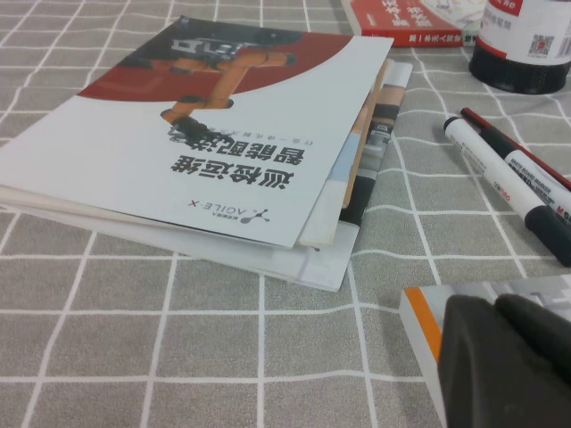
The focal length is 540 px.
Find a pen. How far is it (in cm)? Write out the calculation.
Location: (538, 218)
Edge pixels: (503, 198), (521, 181)
Span in pixels = √((521 − 503)² + (198 − 181)²) = 25 px
Physical span ≈ 1.5 cm
Depth = focal length × physical span / span in pixels = 540 × 1.5 / 25 = 32.4 cm
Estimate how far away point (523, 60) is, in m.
0.437
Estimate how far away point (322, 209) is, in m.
0.309
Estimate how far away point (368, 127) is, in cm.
40.0
